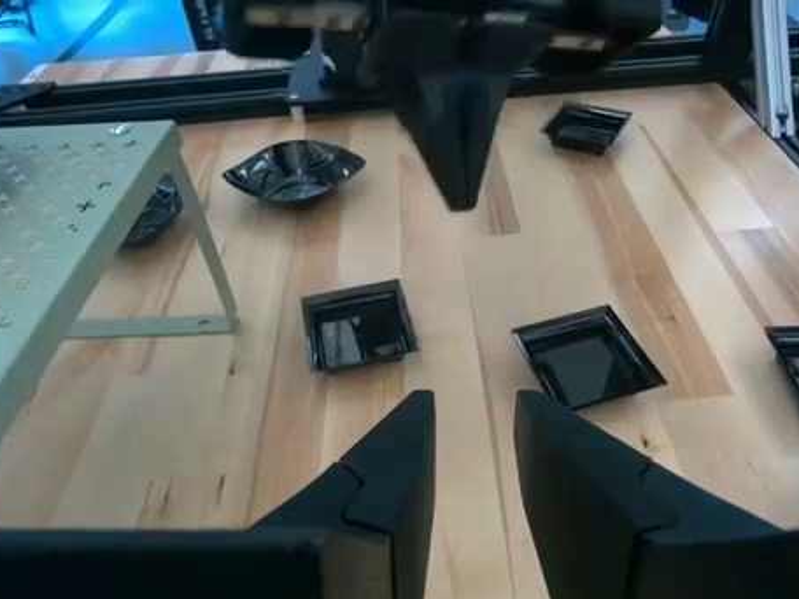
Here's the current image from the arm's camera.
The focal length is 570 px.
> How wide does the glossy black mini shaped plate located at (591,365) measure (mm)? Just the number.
60
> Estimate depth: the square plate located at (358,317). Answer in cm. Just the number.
35.0
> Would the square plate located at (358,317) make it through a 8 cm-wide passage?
Yes
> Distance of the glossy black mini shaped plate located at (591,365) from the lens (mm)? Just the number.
314
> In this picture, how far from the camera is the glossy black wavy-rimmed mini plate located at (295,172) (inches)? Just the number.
17.7
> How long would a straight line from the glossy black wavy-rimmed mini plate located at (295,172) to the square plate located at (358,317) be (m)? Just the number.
0.165
